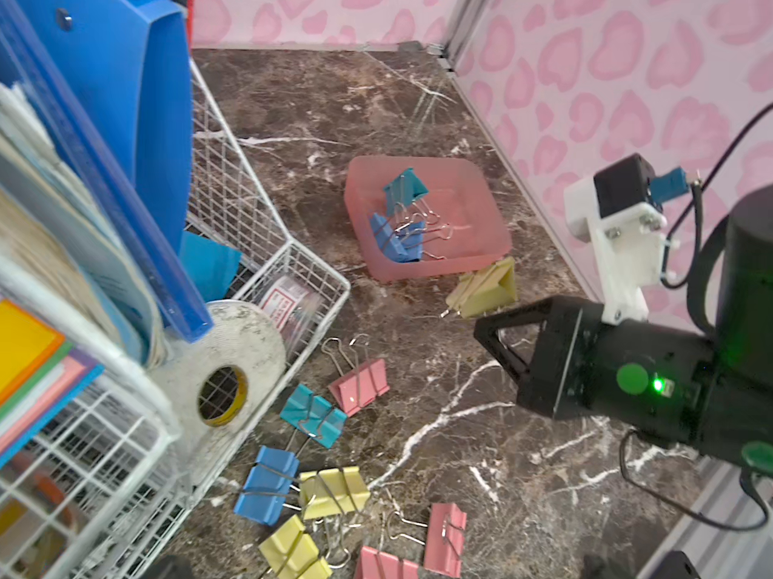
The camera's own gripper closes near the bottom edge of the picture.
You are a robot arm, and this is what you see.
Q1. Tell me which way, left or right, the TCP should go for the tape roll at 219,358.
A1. left

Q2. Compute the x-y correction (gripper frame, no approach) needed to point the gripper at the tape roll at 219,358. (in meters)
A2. left by 0.110 m, down by 0.041 m

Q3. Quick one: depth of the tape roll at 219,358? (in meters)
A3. approx. 0.271 m

